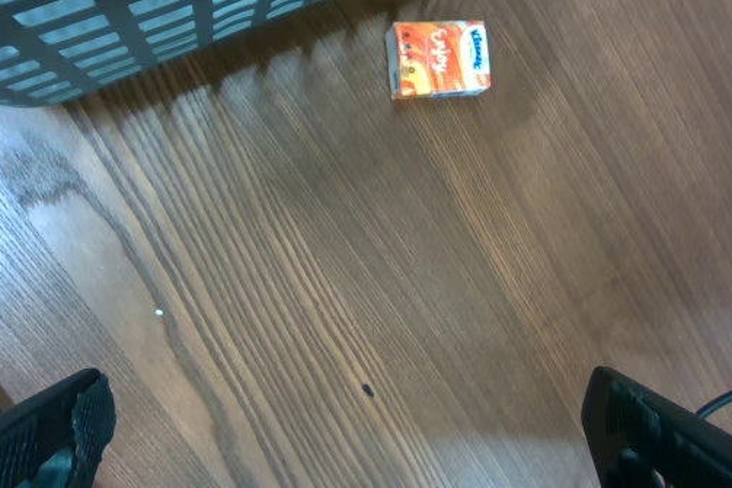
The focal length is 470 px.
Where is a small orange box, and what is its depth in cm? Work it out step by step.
Position in the image: (437, 50)
Endpoints: (388, 61), (487, 57)
Size in pixels = √((487 - 388)² + (61 - 57)²) = 99 px
Real size ≈ 7.6 cm
Depth = focal length × real size / size in pixels = 470 × 7.6 / 99 = 36.1 cm
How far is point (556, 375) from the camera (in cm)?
40.4
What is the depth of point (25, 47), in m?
0.186
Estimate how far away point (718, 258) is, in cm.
44.1
